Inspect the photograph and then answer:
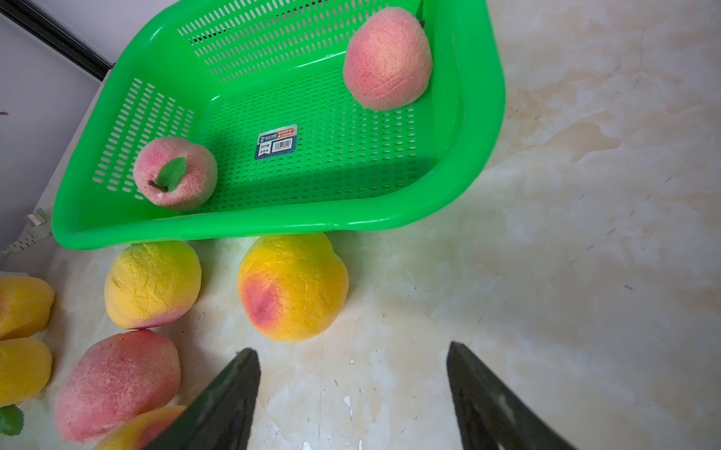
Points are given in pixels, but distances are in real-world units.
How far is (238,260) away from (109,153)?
176 mm

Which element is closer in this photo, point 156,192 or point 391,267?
point 391,267

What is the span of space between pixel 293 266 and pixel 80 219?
0.236 meters

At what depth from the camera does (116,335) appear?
21.7cm

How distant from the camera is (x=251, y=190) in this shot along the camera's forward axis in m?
0.287

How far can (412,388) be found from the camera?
0.576ft

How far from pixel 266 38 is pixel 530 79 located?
28.1 centimetres

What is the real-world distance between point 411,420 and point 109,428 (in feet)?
0.728

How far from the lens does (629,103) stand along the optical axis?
0.181 meters

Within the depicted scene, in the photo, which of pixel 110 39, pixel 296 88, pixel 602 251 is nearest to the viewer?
pixel 602 251

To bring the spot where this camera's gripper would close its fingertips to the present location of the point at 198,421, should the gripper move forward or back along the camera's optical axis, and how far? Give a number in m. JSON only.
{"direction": "back", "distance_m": 0.032}

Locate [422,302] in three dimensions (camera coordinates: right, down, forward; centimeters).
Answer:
(5.2, 5.9, 19.0)

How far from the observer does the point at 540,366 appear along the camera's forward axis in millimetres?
155

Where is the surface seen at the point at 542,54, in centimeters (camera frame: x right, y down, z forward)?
(16.3, -13.1, 21.7)

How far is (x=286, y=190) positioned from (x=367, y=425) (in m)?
0.205

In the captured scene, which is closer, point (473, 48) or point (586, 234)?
point (473, 48)

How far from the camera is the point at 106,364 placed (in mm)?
194

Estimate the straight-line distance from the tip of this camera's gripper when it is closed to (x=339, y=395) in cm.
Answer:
12.1

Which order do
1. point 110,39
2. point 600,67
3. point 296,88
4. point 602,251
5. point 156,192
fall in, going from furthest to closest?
point 110,39
point 296,88
point 156,192
point 600,67
point 602,251

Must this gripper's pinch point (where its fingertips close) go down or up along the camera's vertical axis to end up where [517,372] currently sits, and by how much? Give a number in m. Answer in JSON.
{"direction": "down", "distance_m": 0.039}

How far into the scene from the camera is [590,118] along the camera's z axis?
18.7cm

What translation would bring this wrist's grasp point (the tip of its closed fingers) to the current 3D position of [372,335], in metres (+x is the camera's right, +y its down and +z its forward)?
(0.015, 0.034, 0.100)

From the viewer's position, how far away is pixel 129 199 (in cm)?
28.0

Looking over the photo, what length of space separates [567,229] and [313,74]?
299mm

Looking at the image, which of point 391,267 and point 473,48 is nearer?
point 473,48

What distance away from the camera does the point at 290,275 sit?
0.161 meters

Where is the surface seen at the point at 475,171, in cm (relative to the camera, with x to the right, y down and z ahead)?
(5.5, -2.0, 11.3)
